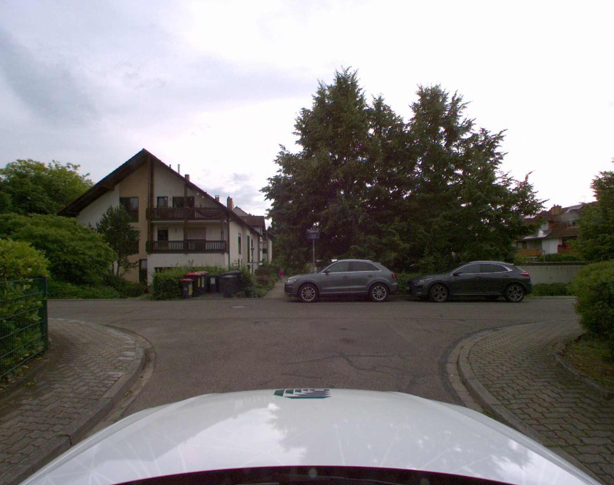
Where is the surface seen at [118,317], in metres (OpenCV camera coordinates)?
(-5.47, 2.14, 9.52)

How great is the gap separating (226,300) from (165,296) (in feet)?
9.42

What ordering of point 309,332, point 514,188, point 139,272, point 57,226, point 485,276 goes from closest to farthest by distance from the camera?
point 309,332 → point 485,276 → point 514,188 → point 57,226 → point 139,272

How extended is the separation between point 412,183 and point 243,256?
83.1 feet

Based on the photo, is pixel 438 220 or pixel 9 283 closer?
pixel 9 283

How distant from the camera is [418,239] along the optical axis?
16.8 metres

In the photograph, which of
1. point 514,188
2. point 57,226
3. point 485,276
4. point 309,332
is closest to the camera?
point 309,332

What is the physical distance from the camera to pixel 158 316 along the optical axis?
9474 millimetres

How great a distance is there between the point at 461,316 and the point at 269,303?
20.4 ft

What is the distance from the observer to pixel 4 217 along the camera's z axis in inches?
661

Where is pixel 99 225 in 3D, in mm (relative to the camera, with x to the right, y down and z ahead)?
(-14988, -1185, 23953)

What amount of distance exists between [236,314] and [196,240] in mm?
22114

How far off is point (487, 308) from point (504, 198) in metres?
6.73

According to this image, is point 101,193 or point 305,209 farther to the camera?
point 101,193

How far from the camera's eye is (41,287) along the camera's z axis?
468cm

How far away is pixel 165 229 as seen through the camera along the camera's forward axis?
29934 millimetres

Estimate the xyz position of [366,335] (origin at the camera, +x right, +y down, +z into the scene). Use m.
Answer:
(1.21, 1.88, 6.90)

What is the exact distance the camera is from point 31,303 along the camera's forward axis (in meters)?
4.31

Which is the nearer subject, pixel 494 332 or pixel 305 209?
pixel 494 332

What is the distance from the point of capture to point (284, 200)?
18.4 meters

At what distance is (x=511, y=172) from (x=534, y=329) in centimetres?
1104

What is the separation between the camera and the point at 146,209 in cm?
3004

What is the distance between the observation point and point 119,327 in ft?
27.1
